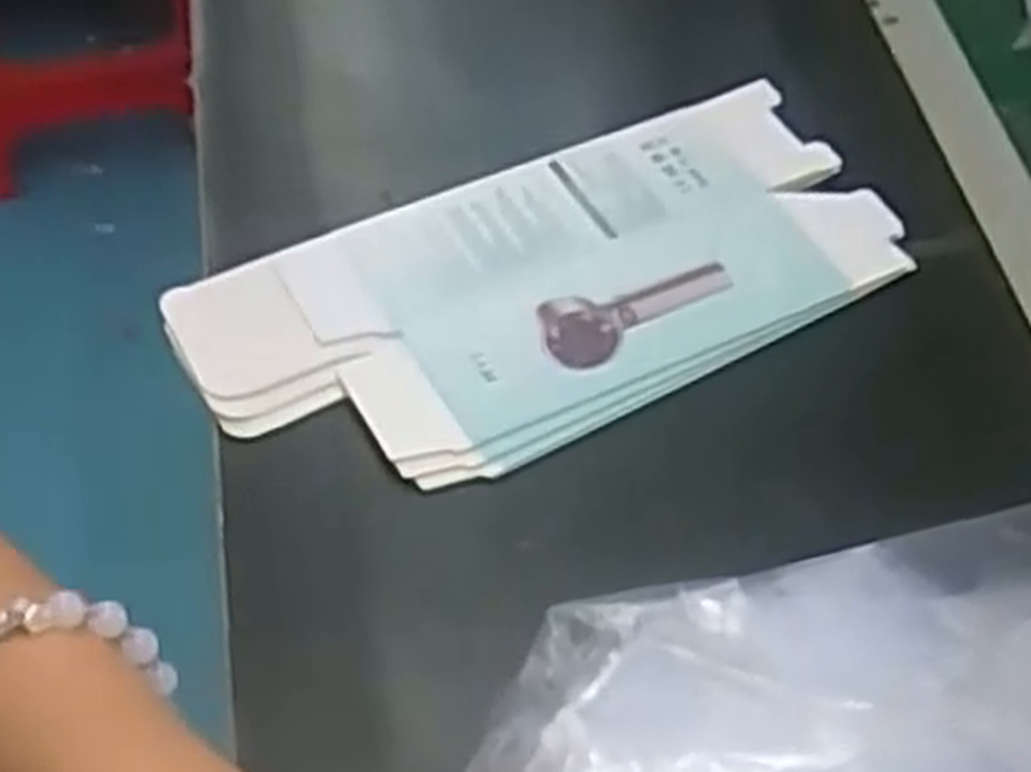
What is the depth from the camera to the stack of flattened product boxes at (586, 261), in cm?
50.4
